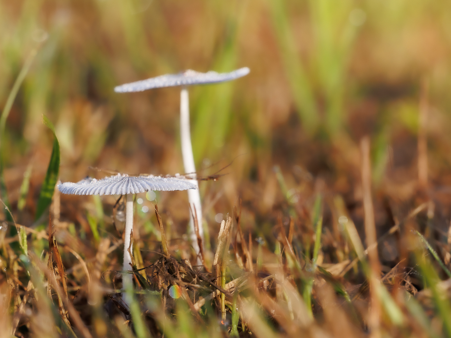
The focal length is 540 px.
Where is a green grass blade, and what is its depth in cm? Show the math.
Position in the image: (1, 135)
Opposite edges: (9, 233), (34, 48)
Apparent size = √((34 - 9)² + (233 - 48)²) = 187 px
Physical size ≈ 4.5 cm
Depth = focal length · physical size / apparent size = 540 · 4.5 / 187 = 13.0 cm
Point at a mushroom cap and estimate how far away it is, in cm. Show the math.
Position in the image: (126, 185)
Opposite edges: (58, 187), (194, 183)
Apparent size = √((194 - 58)² + (187 - 183)²) = 136 px
Physical size ≈ 2.4 cm
Depth = focal length · physical size / apparent size = 540 · 2.4 / 136 = 9.5 cm
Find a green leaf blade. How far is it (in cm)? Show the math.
Position in the image: (50, 175)
Opposite edges: (37, 219), (50, 122)
Apparent size = √((50 - 37)² + (219 - 122)²) = 98 px
Physical size ≈ 2.1 cm
Depth = focal length · physical size / apparent size = 540 · 2.1 / 98 = 11.6 cm
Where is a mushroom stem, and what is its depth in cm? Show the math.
Position in the image: (189, 169)
Opposite edges: (183, 89), (198, 258)
Apparent size = √((198 - 183)² + (258 - 89)²) = 170 px
Physical size ≈ 3.7 cm
Depth = focal length · physical size / apparent size = 540 · 3.7 / 170 = 11.8 cm
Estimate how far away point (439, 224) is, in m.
0.127
